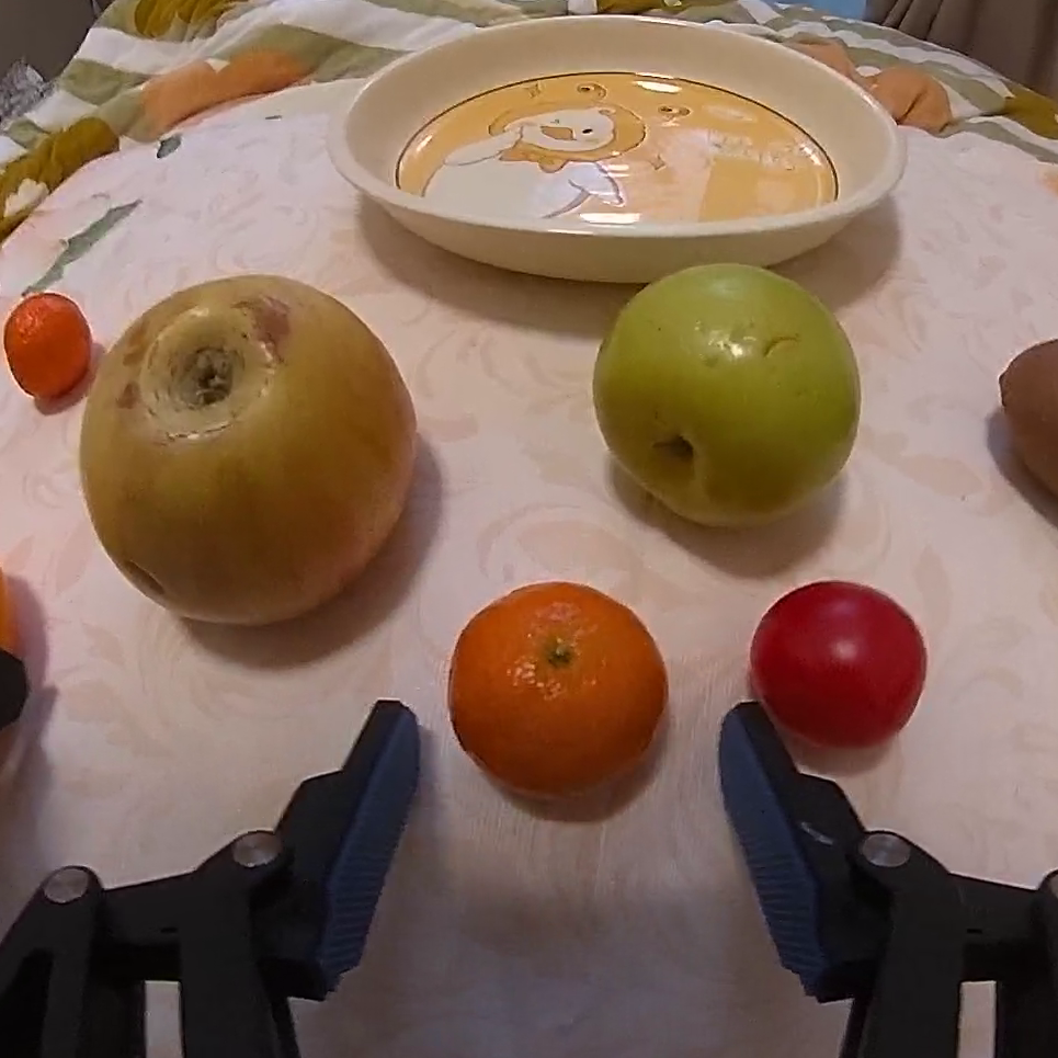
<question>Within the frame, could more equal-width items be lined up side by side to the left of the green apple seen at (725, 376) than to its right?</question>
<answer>yes</answer>
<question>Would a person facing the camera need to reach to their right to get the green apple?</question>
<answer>no</answer>
